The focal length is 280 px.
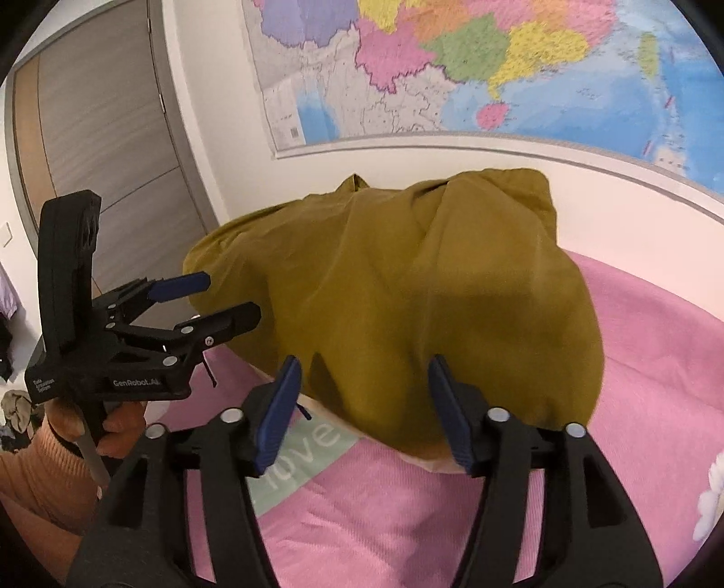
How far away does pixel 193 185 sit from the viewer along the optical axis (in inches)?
44.08

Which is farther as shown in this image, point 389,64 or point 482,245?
point 389,64

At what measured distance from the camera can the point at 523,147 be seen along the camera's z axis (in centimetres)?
22.2

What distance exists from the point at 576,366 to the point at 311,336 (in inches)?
5.52

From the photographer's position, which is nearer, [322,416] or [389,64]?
[322,416]

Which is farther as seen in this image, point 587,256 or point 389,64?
point 389,64

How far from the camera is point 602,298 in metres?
0.205

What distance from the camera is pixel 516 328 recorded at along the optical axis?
0.434ft

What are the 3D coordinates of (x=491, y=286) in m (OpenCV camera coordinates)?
(0.070, -0.004, 0.143)

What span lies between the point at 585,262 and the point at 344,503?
307 mm

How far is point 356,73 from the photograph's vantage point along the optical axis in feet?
1.004

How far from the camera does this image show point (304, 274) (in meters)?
0.170

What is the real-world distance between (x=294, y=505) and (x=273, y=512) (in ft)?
0.062

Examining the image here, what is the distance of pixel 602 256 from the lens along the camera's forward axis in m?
0.210

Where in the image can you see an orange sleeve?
(40, 475)

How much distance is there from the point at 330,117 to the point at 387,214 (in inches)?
13.25

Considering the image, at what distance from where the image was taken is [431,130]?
0.291m

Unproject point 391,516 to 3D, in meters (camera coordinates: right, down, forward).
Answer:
(0.018, 0.144, 0.139)

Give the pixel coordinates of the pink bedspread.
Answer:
(655, 362)
